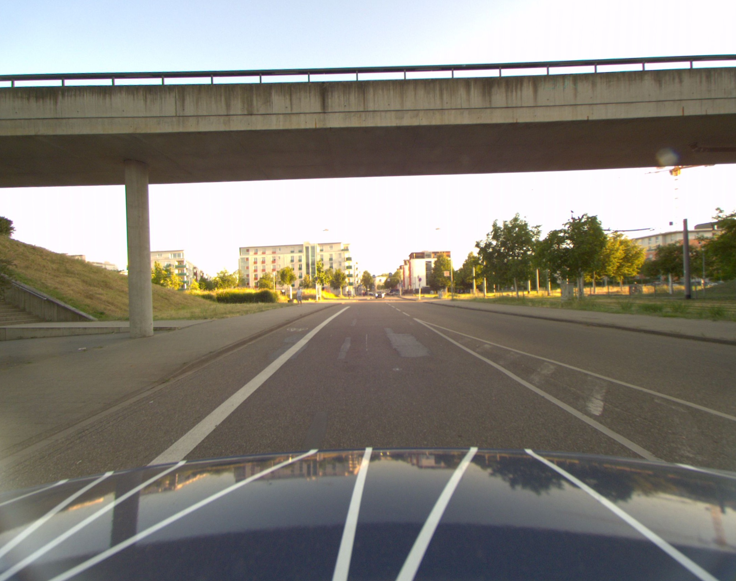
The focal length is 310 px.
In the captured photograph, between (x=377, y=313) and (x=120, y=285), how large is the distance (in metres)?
18.7

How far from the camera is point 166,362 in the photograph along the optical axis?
271 inches

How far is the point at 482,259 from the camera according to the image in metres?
28.5

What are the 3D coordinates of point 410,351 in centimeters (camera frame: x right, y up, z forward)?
(112, -158, 804)

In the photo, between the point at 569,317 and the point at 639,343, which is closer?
the point at 639,343

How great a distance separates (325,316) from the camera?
1884 cm

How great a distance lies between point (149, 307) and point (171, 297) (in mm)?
18309

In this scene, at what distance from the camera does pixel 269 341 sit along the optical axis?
9.89 m

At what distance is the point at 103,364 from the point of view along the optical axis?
22.4 feet

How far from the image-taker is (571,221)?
2371 centimetres

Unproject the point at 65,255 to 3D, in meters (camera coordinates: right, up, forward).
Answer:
(-21.76, 2.50, 22.52)

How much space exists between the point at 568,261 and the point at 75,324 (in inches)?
1077

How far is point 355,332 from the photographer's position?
11.6 m

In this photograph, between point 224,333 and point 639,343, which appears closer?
point 639,343

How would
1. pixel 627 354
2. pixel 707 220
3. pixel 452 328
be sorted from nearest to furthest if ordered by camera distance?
1. pixel 627 354
2. pixel 452 328
3. pixel 707 220

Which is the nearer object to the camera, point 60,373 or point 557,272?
point 60,373

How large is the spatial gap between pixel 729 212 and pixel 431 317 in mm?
25878

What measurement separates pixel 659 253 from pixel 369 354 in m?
35.1

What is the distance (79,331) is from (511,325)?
16739 mm

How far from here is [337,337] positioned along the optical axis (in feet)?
35.1

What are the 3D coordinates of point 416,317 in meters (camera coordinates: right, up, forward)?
(2.64, -1.49, 16.84)

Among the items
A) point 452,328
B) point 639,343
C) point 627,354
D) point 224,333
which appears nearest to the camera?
point 627,354

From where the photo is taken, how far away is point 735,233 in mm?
22240
